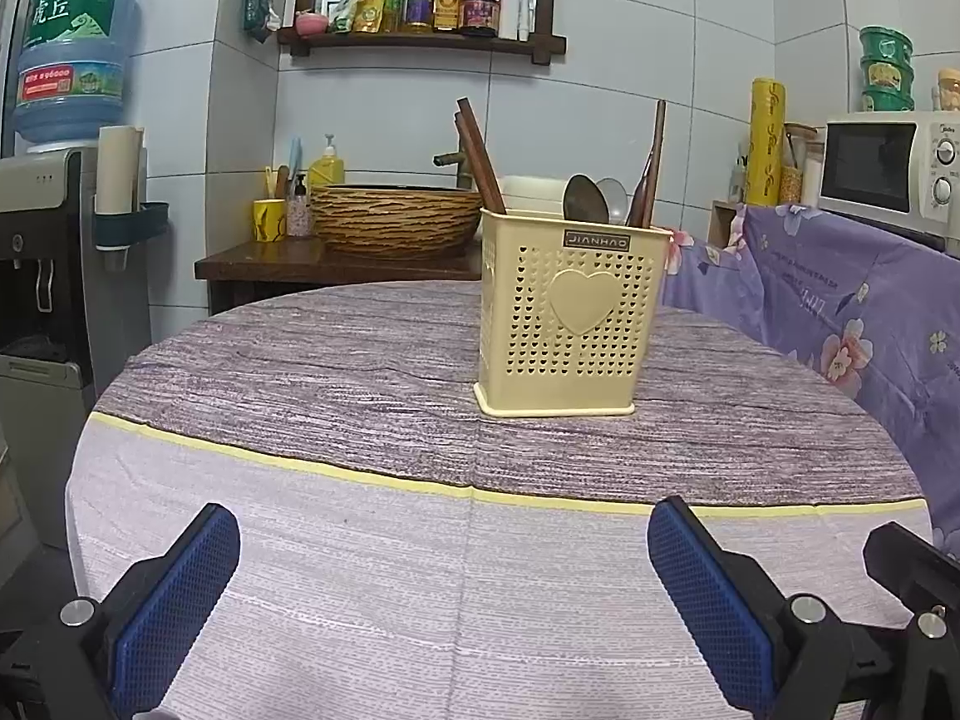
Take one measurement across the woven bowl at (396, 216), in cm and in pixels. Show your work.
Real size ≈ 13.8 cm
Opposite edges: (393, 257), (396, 187)
Size in the image = √((396 - 393)² + (257 - 187)²) = 70 px
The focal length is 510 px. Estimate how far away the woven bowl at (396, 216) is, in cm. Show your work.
Distance from the camera = focal length × real size / size in the image = 510 × 13.8 / 70 = 100.5 cm
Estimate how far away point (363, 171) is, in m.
1.320
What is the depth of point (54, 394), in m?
0.812
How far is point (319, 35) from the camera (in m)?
1.111
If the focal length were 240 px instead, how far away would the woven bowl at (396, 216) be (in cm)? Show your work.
Distance from the camera = focal length × real size / size in the image = 240 × 13.8 / 70 = 47.3 cm
